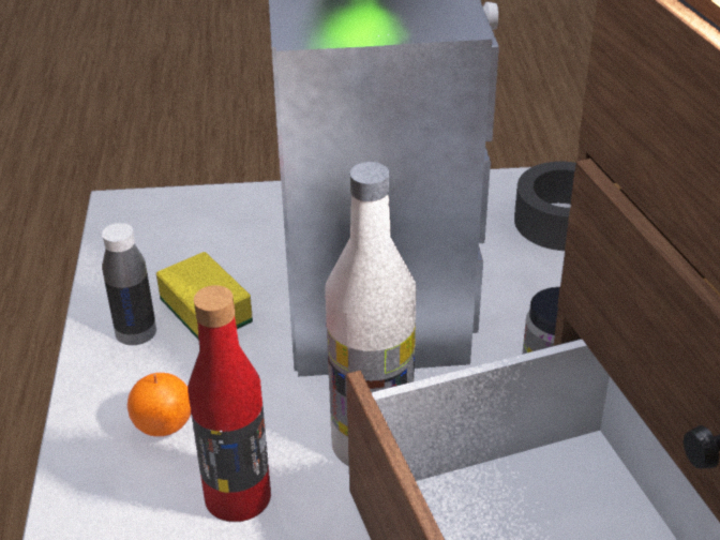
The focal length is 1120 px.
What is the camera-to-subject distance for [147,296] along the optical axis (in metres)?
1.13

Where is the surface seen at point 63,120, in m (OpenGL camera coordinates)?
(-0.766, 0.386, -2.872)

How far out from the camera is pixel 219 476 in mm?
936

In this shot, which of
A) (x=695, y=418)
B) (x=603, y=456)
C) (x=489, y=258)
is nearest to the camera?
(x=695, y=418)

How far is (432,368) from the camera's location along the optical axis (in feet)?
3.68

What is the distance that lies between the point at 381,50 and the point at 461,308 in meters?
0.29

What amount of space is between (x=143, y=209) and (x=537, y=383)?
58.8 cm

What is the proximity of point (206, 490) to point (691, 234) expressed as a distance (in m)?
0.48

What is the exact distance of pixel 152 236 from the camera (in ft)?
4.26

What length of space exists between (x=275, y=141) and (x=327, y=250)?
1794 mm

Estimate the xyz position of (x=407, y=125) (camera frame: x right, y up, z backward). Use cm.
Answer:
(4.0, 12.2, -94.2)

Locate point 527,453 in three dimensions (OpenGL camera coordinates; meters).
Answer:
(0.152, -0.166, -1.011)

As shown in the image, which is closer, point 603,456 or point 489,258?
point 603,456

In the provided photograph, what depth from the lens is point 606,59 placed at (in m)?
0.76

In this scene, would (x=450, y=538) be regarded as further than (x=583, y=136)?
Yes

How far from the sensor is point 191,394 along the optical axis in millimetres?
896

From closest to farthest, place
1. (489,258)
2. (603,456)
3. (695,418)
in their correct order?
(695,418) < (603,456) < (489,258)

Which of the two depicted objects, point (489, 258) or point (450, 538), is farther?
point (489, 258)

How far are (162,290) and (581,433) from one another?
18.26 inches

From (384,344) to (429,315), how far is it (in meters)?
0.17

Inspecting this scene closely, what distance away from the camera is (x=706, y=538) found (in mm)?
887

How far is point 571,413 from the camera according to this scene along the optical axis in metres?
1.00

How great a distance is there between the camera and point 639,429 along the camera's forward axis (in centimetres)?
95.7
